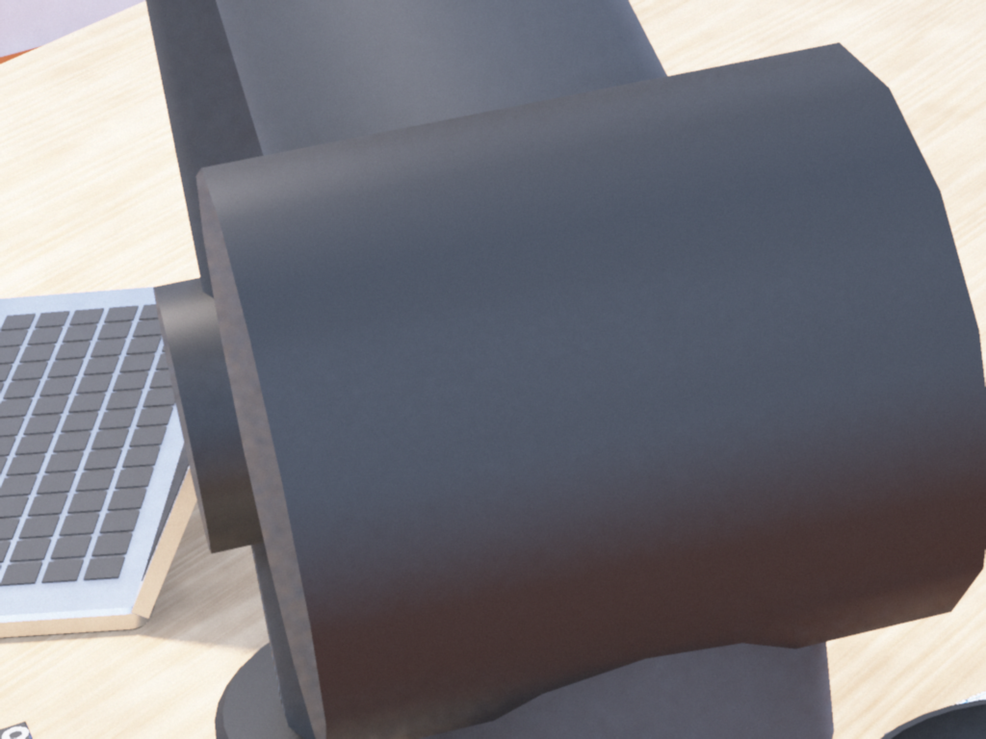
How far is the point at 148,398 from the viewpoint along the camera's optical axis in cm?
120.0

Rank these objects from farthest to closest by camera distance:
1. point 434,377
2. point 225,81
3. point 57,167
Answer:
point 57,167, point 225,81, point 434,377

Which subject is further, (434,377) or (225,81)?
(225,81)

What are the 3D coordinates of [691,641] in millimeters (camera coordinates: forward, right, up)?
(374, 31, -43)

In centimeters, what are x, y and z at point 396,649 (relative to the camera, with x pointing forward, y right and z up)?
(35.7, -1.4, -4.2)

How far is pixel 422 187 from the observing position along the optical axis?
36.3 cm

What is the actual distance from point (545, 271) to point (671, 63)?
1207mm

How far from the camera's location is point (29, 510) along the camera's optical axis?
3.670 ft

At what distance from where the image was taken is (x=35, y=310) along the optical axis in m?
1.304

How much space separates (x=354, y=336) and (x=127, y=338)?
3.055 ft

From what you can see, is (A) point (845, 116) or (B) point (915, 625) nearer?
(A) point (845, 116)

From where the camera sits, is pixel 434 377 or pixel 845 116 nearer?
pixel 434 377

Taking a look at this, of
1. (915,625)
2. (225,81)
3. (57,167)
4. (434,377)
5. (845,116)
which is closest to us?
(434,377)

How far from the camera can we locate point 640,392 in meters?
0.351

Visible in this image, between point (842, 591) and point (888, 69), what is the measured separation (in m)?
1.157

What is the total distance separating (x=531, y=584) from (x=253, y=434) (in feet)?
0.204

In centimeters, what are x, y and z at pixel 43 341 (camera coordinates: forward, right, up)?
(126.8, -23.8, 1.5)

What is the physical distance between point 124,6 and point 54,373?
277.8 centimetres

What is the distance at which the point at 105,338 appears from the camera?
126.4 cm

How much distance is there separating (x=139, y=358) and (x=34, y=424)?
2.93 inches

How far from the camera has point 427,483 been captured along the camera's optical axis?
0.347 metres

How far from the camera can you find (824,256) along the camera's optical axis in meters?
0.358

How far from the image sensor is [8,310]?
130.7 cm
